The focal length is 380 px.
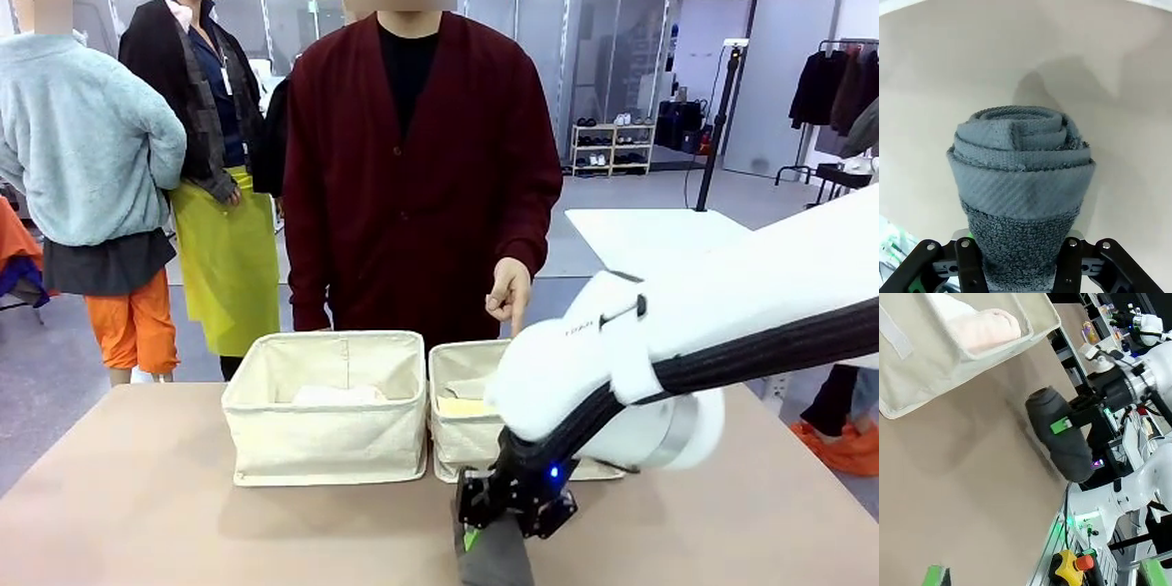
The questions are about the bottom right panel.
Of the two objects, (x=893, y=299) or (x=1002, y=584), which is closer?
(x=893, y=299)

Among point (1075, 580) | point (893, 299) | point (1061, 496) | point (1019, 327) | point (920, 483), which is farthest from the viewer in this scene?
point (1075, 580)

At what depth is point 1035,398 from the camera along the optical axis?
2.368ft

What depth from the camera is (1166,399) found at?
0.730 m

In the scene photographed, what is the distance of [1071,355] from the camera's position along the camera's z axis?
7.127 feet

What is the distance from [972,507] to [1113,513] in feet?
2.290

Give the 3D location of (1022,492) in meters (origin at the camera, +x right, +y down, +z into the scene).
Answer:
(-0.006, 0.090, 0.641)

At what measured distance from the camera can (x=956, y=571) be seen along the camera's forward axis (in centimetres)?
42.3

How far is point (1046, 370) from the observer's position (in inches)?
40.87

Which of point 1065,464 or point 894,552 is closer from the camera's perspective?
point 894,552

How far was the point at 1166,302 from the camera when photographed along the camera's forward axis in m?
4.136

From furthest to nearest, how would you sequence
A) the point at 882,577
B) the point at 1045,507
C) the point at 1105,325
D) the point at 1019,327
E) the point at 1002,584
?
1. the point at 1105,325
2. the point at 1045,507
3. the point at 1019,327
4. the point at 1002,584
5. the point at 882,577

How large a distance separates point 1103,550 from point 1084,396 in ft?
2.291

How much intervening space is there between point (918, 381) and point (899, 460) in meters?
0.094

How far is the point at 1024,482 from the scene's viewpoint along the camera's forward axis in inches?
26.21

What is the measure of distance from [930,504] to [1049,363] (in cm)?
74.6

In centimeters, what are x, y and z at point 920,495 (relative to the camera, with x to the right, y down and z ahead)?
(-12.4, 6.5, 43.0)

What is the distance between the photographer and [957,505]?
0.481 meters

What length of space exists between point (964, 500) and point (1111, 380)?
0.391 meters

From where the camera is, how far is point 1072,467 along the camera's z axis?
748 mm

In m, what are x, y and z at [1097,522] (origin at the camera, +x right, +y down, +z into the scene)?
(0.221, 0.252, 1.114)

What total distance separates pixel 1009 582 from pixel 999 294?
46.2 centimetres

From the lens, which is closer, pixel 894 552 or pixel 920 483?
pixel 894 552
